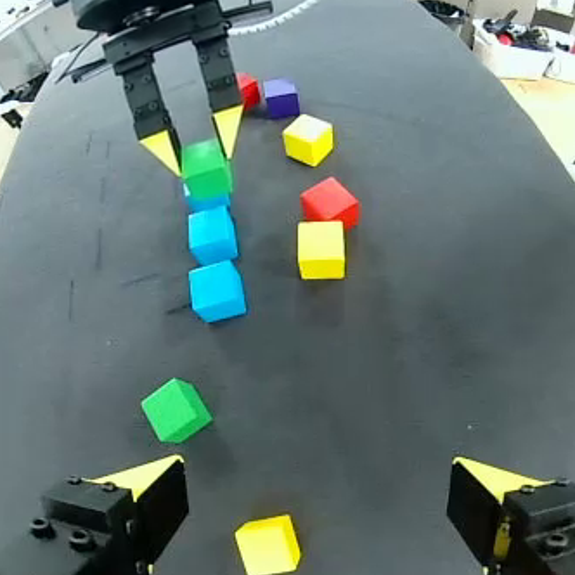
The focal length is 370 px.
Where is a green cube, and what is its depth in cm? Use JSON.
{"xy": [205, 167], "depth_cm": 21.7}
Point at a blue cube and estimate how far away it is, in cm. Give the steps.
Location: (217, 283)
Edge pixels: (210, 266), (223, 320)
Span in the image = √((223 − 210)² + (320 − 266)²) = 56 px
True span ≈ 3.8 cm
Depth = focal length × true span ÷ span in the image = 370 × 3.8 ÷ 56 = 25.1 cm
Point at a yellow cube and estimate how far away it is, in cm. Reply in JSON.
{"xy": [267, 542], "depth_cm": 18.4}
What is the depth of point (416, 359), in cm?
24.0
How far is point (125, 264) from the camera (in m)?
0.280
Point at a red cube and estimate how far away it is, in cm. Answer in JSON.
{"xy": [328, 201], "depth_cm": 24.7}
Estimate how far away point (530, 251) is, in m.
0.258
